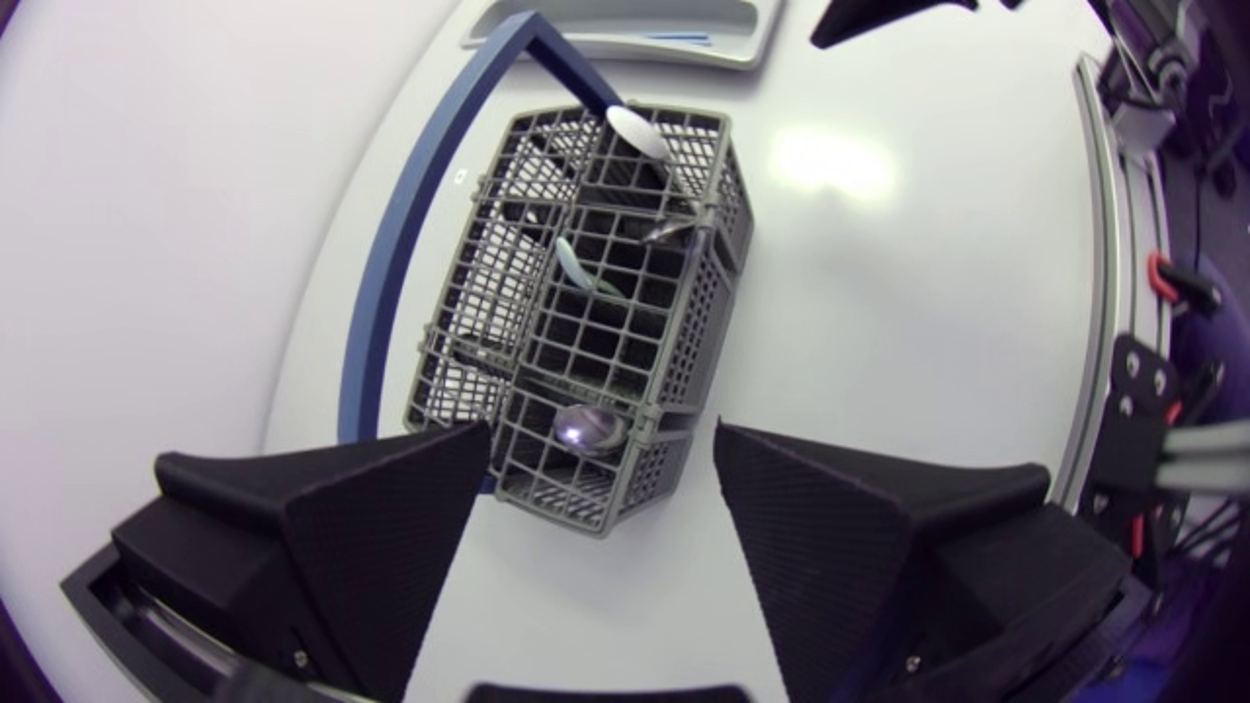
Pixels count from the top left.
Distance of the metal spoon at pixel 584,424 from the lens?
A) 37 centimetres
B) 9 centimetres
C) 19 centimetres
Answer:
C)
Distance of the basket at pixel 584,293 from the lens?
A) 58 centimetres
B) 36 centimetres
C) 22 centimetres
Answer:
C)
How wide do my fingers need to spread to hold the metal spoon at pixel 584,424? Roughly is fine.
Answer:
2 centimetres
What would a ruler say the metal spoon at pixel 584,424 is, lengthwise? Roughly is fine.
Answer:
3 centimetres
